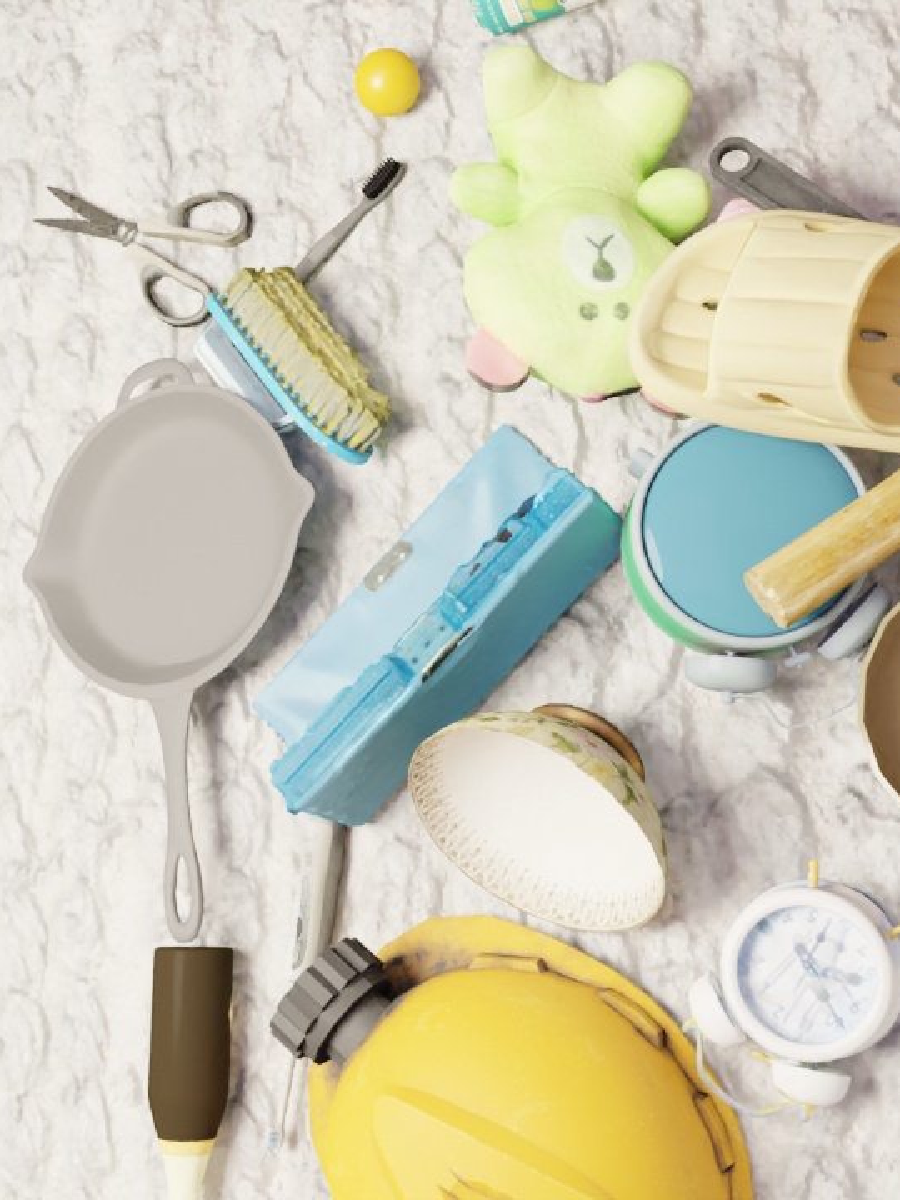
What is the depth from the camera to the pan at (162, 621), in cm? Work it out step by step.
Edge pixels: (287, 447), (165, 916)
Physical size across the line of sight ≈ 29.0 cm
Size in pixels = sqrt((287 - 165)^2 + (916 - 447)^2) = 485 px
Focal length ≈ 1530 px
Depth = focal length * physical size / size in pixels = 1530 * 29.0 / 485 = 91.5 cm
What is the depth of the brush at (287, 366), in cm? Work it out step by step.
Edge pixels: (236, 273), (372, 454)
Physical size across the line of sight ≈ 13.5 cm
Size in pixels = sqrt((372 - 236)^2 + (454 - 273)^2) = 226 px
Depth = focal length * physical size / size in pixels = 1530 * 13.5 / 226 = 91.4 cm
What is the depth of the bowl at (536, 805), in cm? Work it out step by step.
Edge pixels: (417, 815), (659, 815)
Physical size across the line of sight ≈ 12.5 cm
Size in pixels = 659 - 417 = 242 px
Depth = focal length * physical size / size in pixels = 1530 * 12.5 / 242 = 79.0 cm
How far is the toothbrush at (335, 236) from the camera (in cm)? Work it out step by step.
Edge pixels: (292, 276), (407, 166)
Physical size across the line of sight ≈ 9.8 cm
Size in pixels = sqrt((407 - 292)^2 + (276 - 166)^2) = 159 px
Depth = focal length * physical size / size in pixels = 1530 * 9.8 / 159 = 94.3 cm
